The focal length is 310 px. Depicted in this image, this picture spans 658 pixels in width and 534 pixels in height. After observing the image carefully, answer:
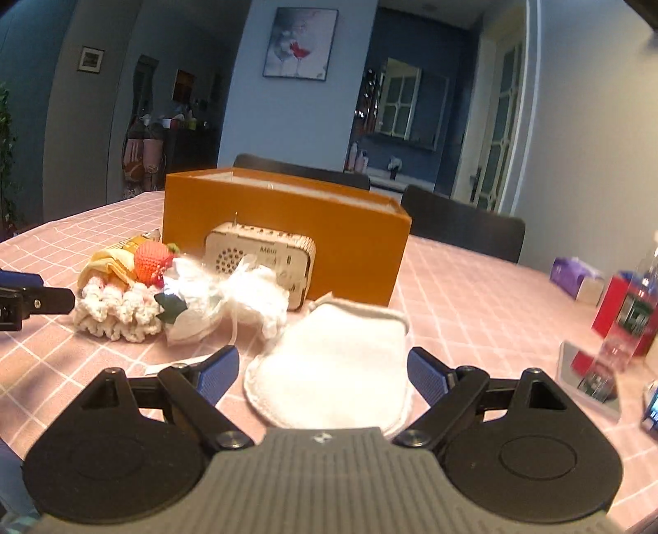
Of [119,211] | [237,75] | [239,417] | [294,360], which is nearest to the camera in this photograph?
[239,417]

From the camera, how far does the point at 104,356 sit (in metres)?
0.190

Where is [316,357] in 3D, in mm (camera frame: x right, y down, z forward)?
(-7, 62, 239)

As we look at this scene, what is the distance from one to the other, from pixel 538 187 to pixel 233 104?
76.73 inches

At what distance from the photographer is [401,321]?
0.275 m

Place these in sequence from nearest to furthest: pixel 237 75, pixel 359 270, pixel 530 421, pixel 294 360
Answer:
1. pixel 530 421
2. pixel 294 360
3. pixel 359 270
4. pixel 237 75

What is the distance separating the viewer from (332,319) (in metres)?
0.276

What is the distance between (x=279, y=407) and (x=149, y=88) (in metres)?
3.376

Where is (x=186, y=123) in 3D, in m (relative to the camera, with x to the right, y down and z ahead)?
(-1.530, -1.719, 2.851)

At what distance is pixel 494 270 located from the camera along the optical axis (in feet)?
2.149

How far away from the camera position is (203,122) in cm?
326.2

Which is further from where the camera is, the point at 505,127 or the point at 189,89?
the point at 189,89

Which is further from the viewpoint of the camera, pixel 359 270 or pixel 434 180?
pixel 434 180

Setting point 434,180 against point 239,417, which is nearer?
point 239,417

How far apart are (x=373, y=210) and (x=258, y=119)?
1.963 m

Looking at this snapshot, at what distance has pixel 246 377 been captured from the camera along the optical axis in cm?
20.8

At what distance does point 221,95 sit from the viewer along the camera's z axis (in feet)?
11.942

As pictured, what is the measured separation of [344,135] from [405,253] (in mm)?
1554

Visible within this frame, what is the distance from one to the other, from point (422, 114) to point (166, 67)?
104.17 inches

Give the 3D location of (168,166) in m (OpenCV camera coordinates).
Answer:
(-1.598, -1.153, 2.712)

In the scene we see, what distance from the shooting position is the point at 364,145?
7.924ft

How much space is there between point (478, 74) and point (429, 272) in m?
1.954

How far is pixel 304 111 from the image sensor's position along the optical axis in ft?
6.061
